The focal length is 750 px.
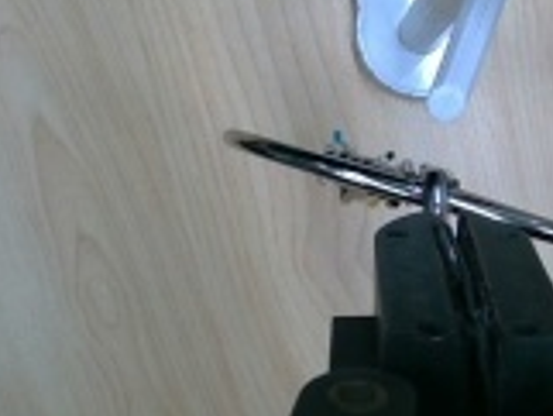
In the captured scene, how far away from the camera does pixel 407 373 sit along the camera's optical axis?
0.078 m

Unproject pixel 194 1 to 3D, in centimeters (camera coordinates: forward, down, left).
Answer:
(34.3, -9.2, 3.5)

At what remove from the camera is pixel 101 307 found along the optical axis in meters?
0.355

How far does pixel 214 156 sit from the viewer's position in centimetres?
34.7

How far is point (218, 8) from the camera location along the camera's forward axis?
1.124 feet

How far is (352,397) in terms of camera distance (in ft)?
0.233

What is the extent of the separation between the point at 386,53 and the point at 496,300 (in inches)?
10.40

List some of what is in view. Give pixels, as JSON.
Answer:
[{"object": "thin metal ring", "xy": [547, 225]}]

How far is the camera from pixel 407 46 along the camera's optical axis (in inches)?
12.86

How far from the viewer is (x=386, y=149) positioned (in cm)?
34.2

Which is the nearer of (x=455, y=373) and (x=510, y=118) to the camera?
(x=455, y=373)

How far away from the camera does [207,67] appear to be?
0.345 meters

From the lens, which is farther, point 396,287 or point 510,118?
point 510,118

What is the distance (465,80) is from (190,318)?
0.247 meters

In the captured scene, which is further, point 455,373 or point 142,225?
point 142,225

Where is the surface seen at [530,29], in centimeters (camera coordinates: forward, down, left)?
(33.4, -8.3, -11.7)

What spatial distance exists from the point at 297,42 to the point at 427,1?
0.101m
